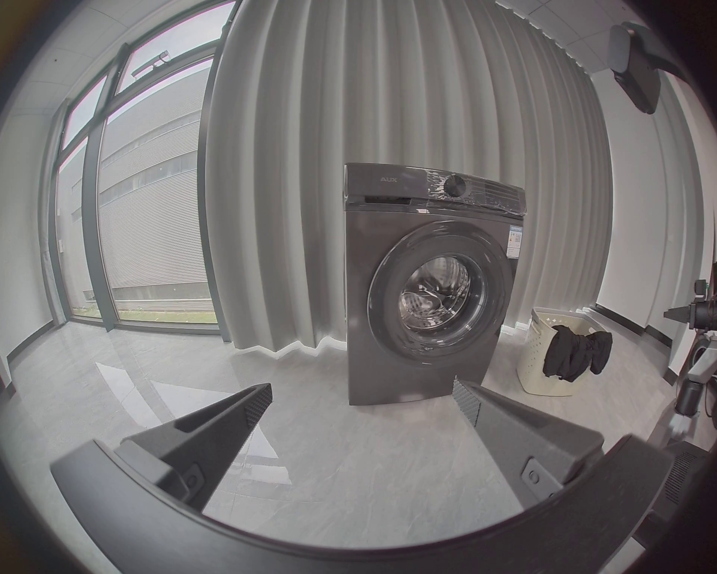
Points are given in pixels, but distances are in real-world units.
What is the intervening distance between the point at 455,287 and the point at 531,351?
553 mm

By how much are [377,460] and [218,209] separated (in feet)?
3.999

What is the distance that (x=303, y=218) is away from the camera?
0.837 meters

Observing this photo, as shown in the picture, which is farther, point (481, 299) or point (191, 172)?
point (191, 172)

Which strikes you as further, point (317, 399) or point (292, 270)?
point (292, 270)

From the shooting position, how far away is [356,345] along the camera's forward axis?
60.6cm

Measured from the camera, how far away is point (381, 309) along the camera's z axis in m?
0.535

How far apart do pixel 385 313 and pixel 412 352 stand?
17.5 cm

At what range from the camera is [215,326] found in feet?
3.883

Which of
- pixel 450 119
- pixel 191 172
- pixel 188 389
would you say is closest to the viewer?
pixel 188 389

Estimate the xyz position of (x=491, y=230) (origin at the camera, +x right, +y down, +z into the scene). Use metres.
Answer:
(0.408, -0.174, 0.514)

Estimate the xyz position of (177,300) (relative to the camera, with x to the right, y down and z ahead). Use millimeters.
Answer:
(-1379, 105, 1154)

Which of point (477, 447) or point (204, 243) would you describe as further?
point (204, 243)

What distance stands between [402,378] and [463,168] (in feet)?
3.350

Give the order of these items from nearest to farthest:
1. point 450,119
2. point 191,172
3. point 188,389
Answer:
point 188,389 < point 450,119 < point 191,172

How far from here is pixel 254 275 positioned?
0.892 m

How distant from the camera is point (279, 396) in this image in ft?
2.455

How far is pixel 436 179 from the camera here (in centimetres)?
46.2

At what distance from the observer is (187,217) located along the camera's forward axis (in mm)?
947

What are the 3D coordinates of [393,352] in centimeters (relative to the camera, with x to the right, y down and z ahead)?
(11.0, 20.5, 58.4)

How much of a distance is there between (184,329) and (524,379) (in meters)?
2.133

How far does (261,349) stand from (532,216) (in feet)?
6.244

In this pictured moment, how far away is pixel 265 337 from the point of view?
3.304 ft
